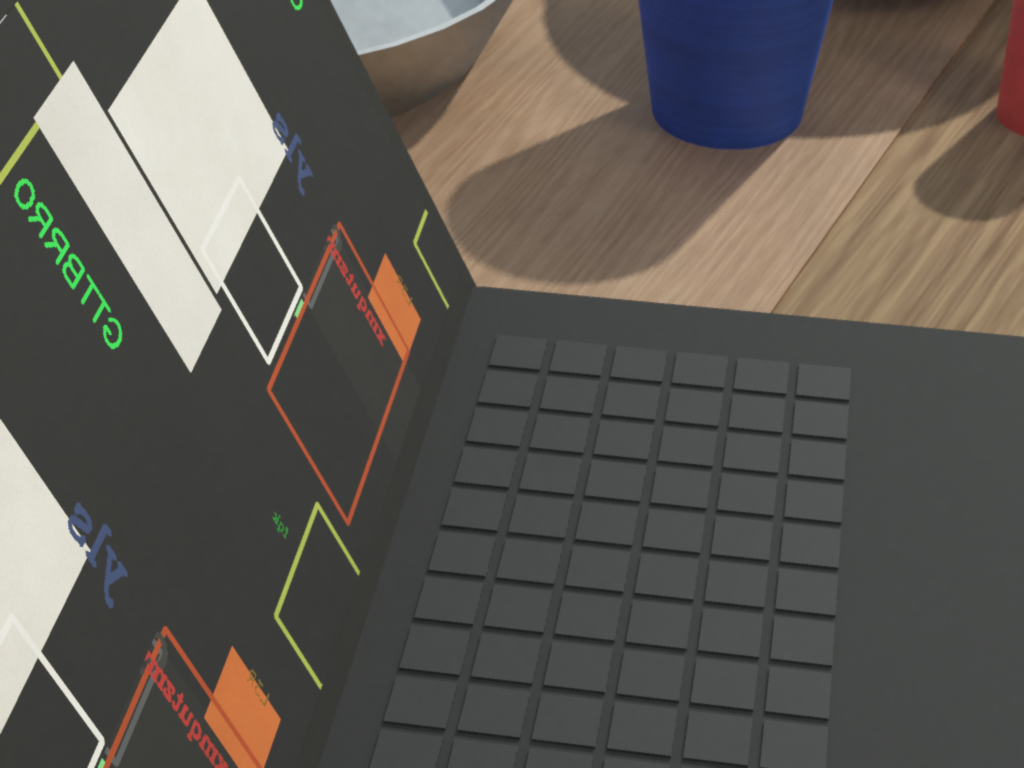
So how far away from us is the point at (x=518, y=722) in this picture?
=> 20.5 in.
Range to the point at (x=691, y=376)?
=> 25.0 in.
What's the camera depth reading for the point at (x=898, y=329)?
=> 25.8 in.
